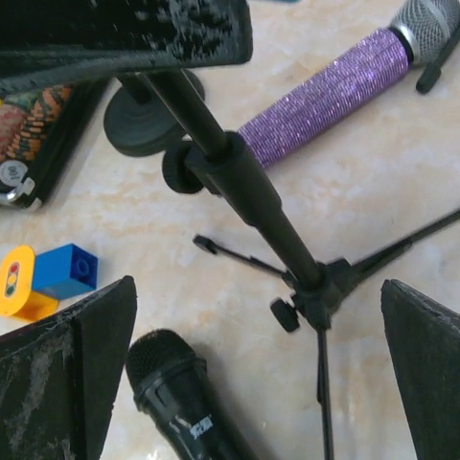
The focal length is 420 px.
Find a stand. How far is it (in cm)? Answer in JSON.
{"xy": [214, 165], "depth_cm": 13.7}
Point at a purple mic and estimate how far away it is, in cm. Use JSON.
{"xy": [372, 66], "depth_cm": 31.6}
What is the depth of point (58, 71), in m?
0.080
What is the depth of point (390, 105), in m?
0.337
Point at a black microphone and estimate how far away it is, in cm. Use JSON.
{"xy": [174, 393], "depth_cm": 24.1}
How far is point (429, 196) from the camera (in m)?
0.292
